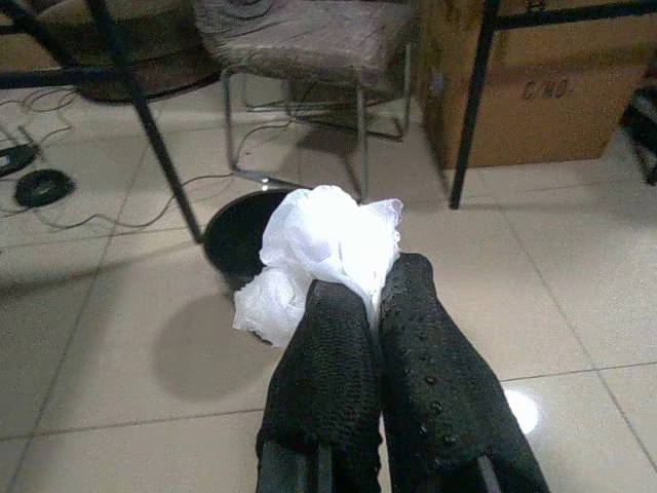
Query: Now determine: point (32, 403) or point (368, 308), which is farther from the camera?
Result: Point (32, 403)
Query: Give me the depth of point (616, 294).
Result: About 935 mm
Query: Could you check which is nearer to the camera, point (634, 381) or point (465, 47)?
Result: Point (634, 381)
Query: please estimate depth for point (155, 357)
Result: About 909 mm
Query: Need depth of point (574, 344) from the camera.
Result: About 865 mm
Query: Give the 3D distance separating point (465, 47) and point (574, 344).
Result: About 719 mm
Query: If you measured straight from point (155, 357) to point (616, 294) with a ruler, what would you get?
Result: About 1030 mm
